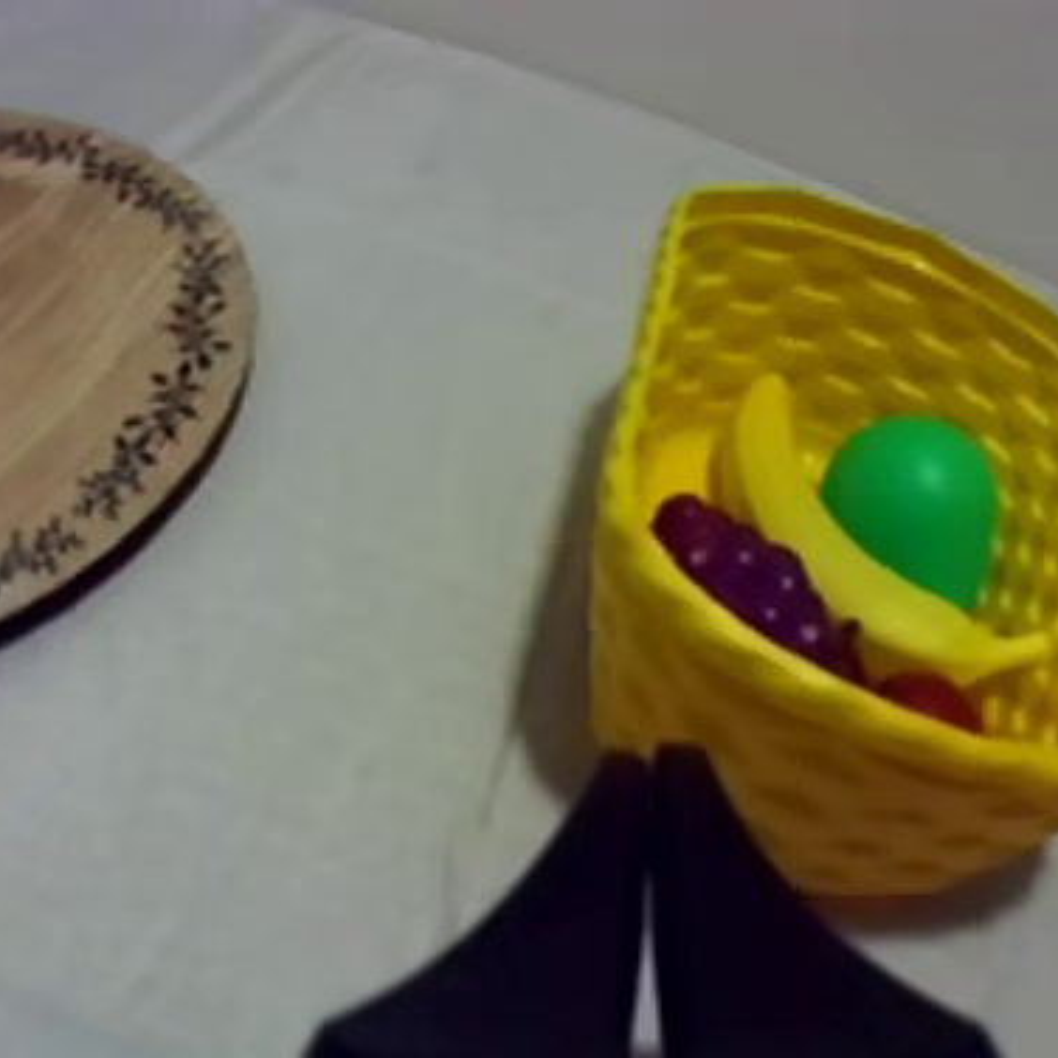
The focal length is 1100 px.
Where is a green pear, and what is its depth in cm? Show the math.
Pixel: (918, 502)
Endpoints: (834, 454), (995, 534)
Size in the image = sqrt((995 - 834)**2 + (534 - 454)**2) = 180 px
Actual size ~ 6.4 cm
Distance = focal length * actual size / size in the image = 1100 * 6.4 / 180 = 39.1 cm
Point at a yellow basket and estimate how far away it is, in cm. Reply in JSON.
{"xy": [899, 792], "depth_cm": 23.8}
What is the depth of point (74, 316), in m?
0.348
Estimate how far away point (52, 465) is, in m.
0.300
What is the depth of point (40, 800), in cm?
24.0
